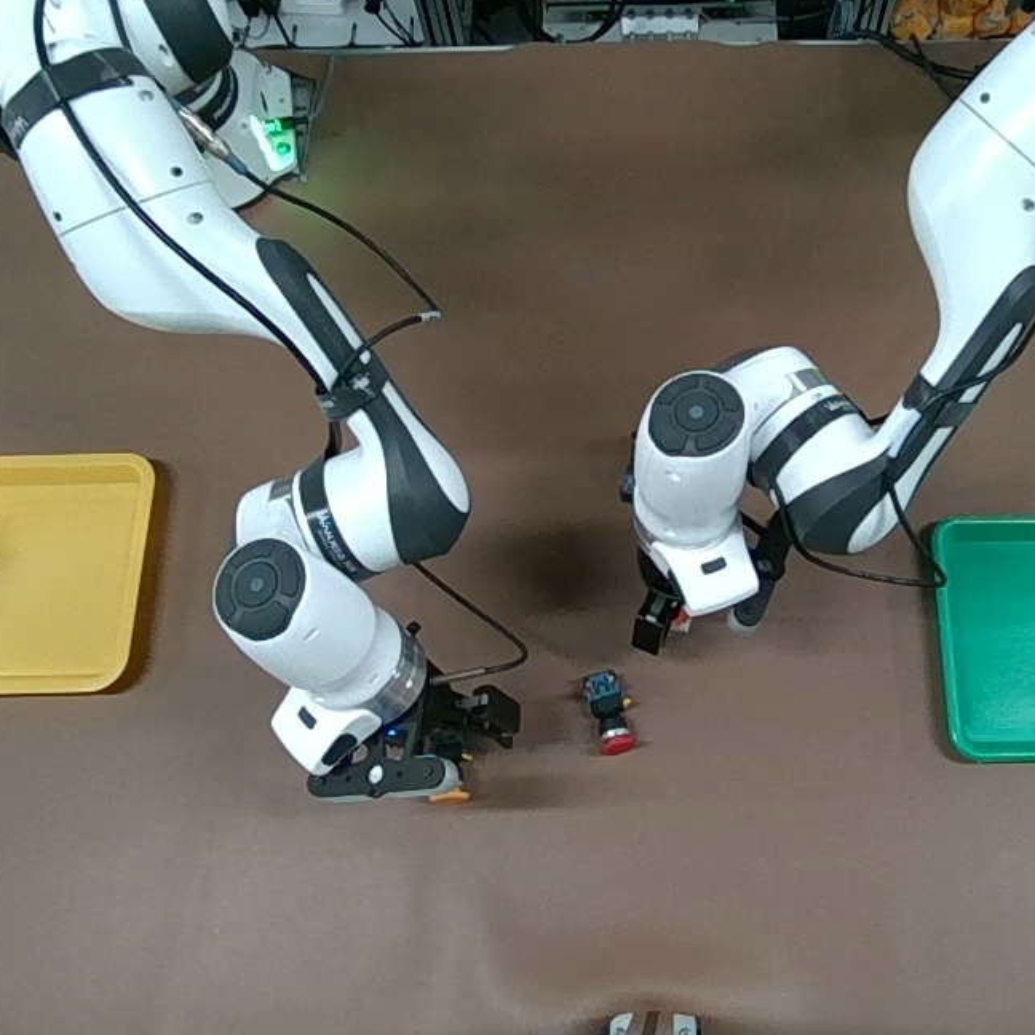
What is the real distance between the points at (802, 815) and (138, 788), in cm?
66.3
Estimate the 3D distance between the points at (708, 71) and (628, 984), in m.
1.077
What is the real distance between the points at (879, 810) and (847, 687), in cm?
12.4
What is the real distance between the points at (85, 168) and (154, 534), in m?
0.566
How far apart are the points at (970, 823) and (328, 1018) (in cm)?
63.5
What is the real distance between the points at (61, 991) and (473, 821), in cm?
41.0
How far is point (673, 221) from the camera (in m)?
1.255
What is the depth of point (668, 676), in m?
1.070
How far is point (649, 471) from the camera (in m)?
0.778
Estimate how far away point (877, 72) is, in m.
1.336
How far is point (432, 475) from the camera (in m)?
0.763
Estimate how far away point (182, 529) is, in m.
1.140
